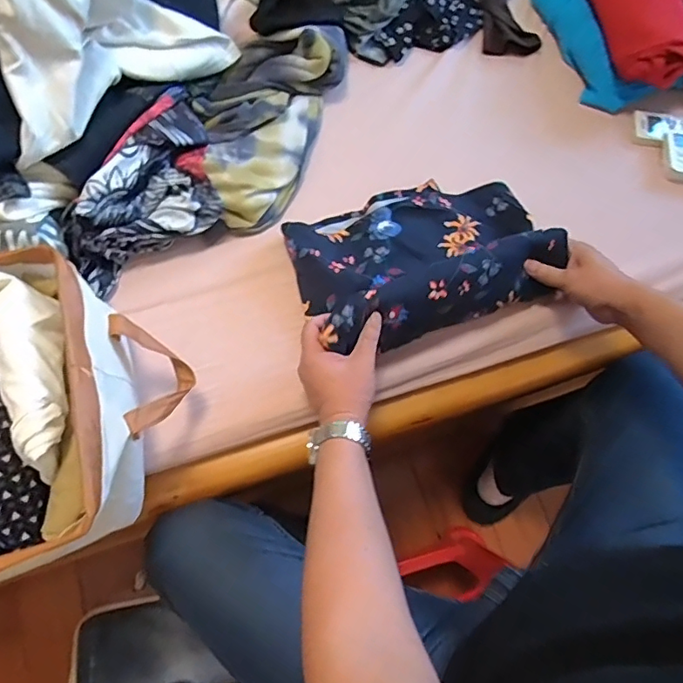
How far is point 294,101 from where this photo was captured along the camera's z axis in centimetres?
74.8

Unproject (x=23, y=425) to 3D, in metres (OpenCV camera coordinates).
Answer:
(-0.286, 0.075, 0.467)

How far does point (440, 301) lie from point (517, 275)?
11.3cm

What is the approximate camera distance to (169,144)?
64.6cm

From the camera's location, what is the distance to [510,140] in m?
0.85

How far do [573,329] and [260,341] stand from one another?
16.20 inches

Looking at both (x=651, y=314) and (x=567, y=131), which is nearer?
(x=651, y=314)

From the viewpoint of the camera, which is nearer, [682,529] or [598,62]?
[682,529]

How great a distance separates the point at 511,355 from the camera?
0.69 meters

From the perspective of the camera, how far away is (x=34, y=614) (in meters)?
1.02

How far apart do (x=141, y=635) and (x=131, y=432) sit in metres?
0.52

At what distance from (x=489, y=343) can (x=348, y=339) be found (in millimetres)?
213

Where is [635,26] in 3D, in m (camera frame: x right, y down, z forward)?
(0.450, -0.483, 0.780)

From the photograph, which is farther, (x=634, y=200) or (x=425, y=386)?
(x=634, y=200)

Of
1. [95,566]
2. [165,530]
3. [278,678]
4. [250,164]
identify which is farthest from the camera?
[95,566]

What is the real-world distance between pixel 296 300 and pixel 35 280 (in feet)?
0.97

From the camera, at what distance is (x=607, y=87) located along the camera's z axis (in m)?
0.80

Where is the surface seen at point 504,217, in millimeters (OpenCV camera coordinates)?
(229, -175, 724)

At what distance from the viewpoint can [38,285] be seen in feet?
1.78

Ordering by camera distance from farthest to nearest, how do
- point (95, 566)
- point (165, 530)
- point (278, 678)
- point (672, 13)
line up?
point (95, 566), point (672, 13), point (165, 530), point (278, 678)

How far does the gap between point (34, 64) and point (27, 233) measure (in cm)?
17.6

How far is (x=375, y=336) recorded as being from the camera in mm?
586

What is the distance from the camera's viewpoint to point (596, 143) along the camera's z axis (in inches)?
31.50
